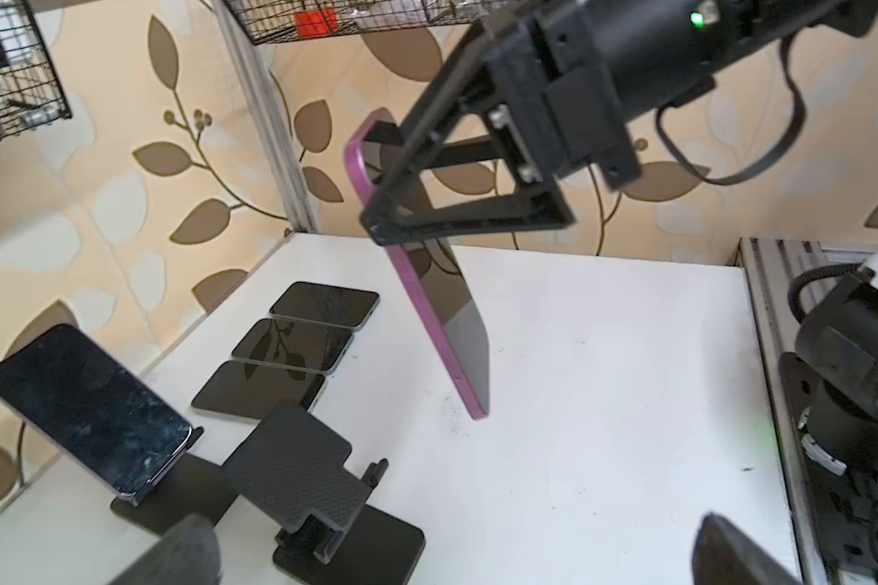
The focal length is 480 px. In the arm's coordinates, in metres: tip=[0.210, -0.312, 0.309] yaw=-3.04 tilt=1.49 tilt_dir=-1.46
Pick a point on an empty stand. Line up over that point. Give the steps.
Empty stand: at (296, 473)
Going straight down, the gripper lands: below the image
Error right in the image: about -0.142 m
Error up in the image: about 0.169 m
Image right, in the arm's axes = (cos(yaw), sin(yaw)) = (cos(-3.04), sin(-3.04)) = (-0.995, -0.101)
Image up, in the arm's axes = (-sin(yaw), cos(yaw)) = (0.101, -0.995)
Move = error right * image right + error up * image up = -0.142 * (-0.995, -0.101) + 0.169 * (0.101, -0.995) = (0.158, -0.154) m
Goal = tip + move = (0.210, -0.312) + (0.158, -0.154) = (0.368, -0.466) m
Length of the move = sqrt(0.158^2 + (-0.154)^2) = 0.221 m
Lined up before the move (within 0.02 m)? 0.221 >= 0.02, so no
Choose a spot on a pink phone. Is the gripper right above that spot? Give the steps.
Pink phone: at (452, 318)
Going straight down, the gripper lands: below the image
Error right in the image: about -0.007 m
Error up in the image: about 0.129 m
Image right, in the arm's axes = (cos(yaw), sin(yaw)) = (cos(-3.04), sin(-3.04)) = (-0.995, -0.101)
Image up, in the arm's axes = (-sin(yaw), cos(yaw)) = (0.101, -0.995)
Move = error right * image right + error up * image up = -0.007 * (-0.995, -0.101) + 0.129 * (0.101, -0.995) = (0.020, -0.128) m
Goal = tip + move = (0.210, -0.312) + (0.020, -0.128) = (0.230, -0.440) m
Length of the move = sqrt(0.020^2 + (-0.128)^2) = 0.130 m
Lined up (within 0.02 m)? 0.130 >= 0.02, so no
